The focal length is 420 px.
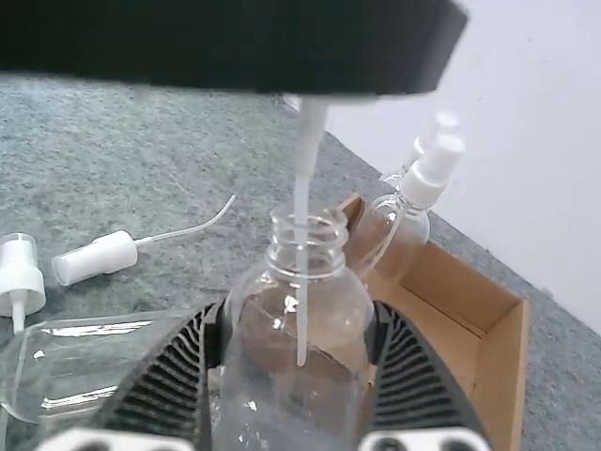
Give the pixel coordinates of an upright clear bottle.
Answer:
[296,283]

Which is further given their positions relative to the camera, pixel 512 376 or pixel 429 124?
pixel 429 124

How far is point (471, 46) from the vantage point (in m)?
0.417

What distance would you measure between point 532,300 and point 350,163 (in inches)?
9.44

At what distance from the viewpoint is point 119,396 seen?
8.7 centimetres

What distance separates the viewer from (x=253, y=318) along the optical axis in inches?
4.58

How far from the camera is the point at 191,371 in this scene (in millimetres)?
98

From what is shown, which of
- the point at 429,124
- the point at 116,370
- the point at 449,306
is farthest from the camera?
the point at 429,124

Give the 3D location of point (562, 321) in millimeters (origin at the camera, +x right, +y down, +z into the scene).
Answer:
(242, 91, 407)

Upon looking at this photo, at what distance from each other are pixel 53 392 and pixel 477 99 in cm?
42.1

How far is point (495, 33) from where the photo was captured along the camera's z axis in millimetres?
400

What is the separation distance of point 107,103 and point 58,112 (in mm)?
49

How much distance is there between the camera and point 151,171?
34.8 centimetres

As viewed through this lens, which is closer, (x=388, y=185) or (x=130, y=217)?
(x=130, y=217)

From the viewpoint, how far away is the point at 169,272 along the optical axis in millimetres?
274

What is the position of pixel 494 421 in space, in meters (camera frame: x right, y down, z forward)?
(0.103, 0.108, 0.236)

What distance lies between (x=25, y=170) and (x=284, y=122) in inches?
11.46

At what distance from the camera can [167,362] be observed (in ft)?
0.324
